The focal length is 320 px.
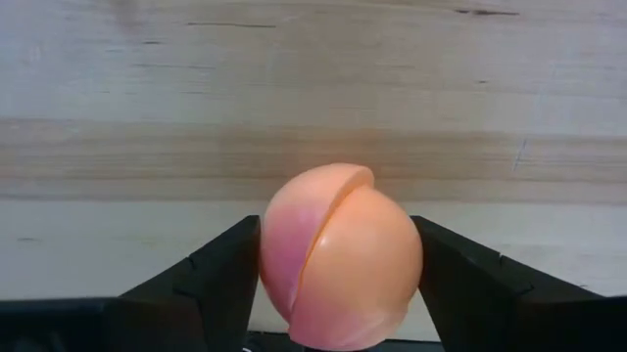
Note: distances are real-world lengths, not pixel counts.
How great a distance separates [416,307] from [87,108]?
149 millimetres

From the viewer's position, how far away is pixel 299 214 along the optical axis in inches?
3.46

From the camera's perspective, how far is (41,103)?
112 mm

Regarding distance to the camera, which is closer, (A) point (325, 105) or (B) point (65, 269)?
(A) point (325, 105)

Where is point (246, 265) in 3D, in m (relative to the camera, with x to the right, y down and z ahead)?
(-0.017, 0.024, 0.084)

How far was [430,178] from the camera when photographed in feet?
0.372

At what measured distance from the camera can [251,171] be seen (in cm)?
11.7

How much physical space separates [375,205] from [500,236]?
0.205 feet

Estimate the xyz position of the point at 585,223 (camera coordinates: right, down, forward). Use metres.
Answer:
(0.100, 0.018, 0.116)

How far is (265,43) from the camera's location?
0.327 feet

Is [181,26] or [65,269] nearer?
[181,26]

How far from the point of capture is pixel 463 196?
0.377 feet

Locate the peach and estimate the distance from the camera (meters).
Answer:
[340,256], 0.083 meters

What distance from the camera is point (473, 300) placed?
0.234ft

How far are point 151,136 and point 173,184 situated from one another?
1.9cm

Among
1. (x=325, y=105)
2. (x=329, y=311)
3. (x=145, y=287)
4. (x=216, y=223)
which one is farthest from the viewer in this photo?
(x=216, y=223)

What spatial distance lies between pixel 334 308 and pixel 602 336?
0.175 feet

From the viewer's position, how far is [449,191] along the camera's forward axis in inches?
4.51
